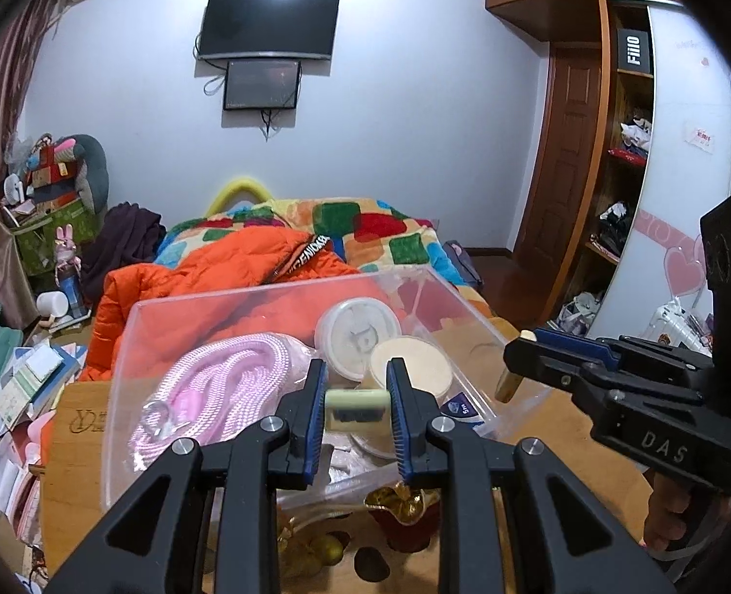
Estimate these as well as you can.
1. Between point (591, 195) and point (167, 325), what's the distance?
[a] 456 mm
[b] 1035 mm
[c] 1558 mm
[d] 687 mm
c
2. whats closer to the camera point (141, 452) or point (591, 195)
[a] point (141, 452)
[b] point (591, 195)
a
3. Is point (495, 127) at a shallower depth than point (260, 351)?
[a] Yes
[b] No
b
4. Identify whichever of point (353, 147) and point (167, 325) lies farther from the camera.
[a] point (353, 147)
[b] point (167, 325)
a
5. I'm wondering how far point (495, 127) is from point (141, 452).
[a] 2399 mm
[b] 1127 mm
a
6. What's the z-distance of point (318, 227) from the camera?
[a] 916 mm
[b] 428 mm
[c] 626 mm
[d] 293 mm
a
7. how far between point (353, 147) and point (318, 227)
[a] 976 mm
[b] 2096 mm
a
